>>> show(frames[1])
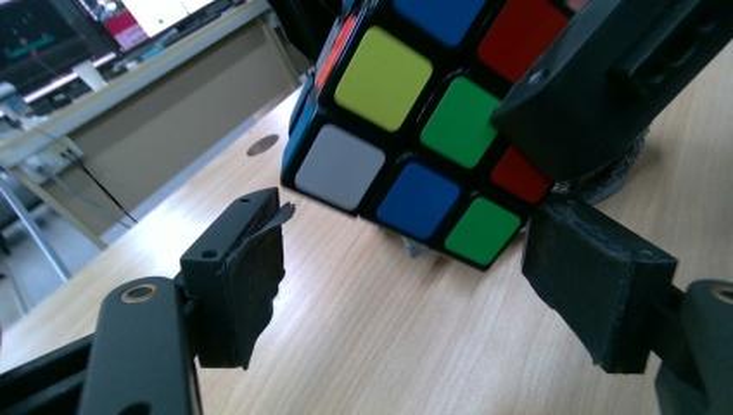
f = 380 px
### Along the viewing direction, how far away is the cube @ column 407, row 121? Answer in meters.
0.092 metres.

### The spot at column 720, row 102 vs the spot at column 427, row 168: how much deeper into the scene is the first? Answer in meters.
0.140 metres.

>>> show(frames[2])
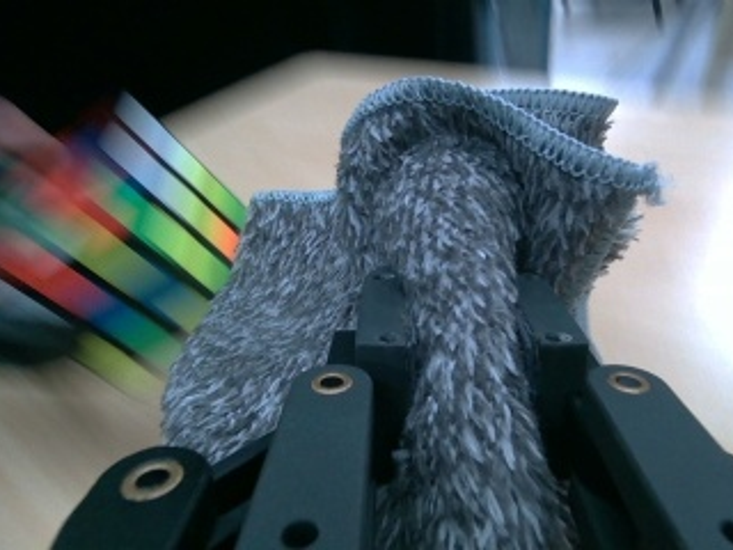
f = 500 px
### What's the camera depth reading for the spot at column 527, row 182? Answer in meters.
0.102 metres.

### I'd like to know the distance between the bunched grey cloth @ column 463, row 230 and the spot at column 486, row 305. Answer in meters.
0.016 metres.

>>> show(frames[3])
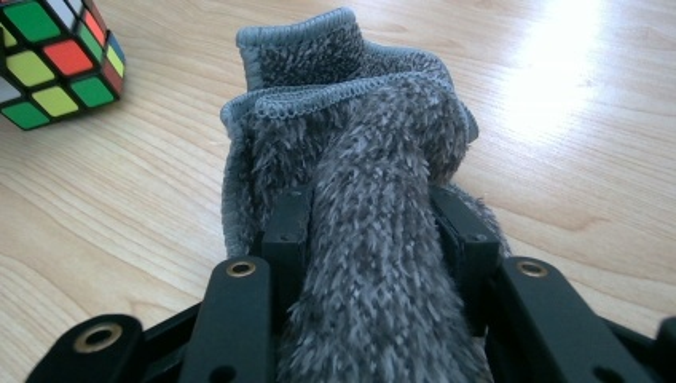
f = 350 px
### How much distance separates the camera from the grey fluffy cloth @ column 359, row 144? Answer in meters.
0.088 metres.

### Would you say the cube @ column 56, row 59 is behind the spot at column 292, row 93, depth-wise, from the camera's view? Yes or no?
Yes.

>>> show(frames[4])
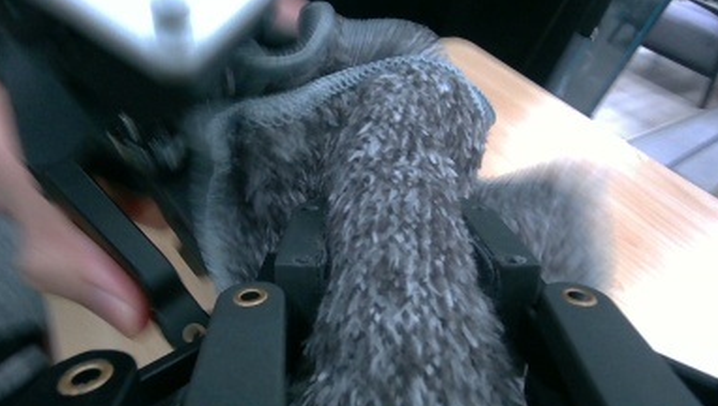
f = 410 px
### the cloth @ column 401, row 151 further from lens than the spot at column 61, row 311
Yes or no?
No.

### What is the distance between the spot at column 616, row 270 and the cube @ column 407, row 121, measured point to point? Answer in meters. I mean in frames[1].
0.054 metres.

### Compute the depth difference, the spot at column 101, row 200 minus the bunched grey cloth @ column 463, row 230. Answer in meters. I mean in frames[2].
0.109 metres.

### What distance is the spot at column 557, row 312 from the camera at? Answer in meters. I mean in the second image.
0.082 metres.

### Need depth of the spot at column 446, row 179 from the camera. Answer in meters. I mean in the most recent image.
0.091 metres.

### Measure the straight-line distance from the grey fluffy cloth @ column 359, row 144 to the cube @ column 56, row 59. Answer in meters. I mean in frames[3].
0.172 metres.

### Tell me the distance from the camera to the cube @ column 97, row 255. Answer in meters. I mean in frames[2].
0.198 metres.

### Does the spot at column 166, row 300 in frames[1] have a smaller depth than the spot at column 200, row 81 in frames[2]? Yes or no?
Yes.

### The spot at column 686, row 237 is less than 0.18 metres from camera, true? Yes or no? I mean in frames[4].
No.

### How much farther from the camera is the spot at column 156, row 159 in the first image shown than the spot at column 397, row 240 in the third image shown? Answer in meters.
1.409 metres.

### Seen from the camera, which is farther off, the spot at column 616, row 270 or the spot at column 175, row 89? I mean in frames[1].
The spot at column 175, row 89.

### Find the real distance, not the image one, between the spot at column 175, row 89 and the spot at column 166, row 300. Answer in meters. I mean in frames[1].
1.699 metres.

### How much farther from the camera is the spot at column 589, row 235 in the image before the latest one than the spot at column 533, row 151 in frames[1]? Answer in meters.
0.063 metres.

